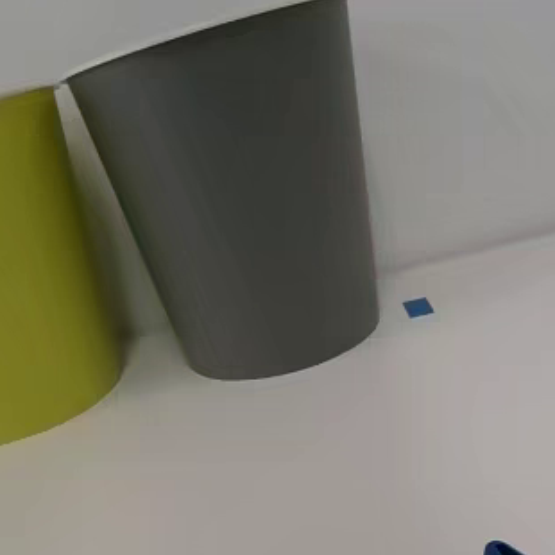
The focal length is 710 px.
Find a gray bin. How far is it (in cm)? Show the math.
Location: (244, 179)
Edge pixels: (204, 29), (301, 368)
Size in the image = sqrt((301 - 204)^2 + (368 - 29)^2) = 353 px
True size ≈ 22.8 cm
Depth = focal length * true size / size in the image = 710 * 22.8 / 353 = 45.9 cm
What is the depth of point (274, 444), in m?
0.410
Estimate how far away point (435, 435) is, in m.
0.372
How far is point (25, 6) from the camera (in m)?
0.553
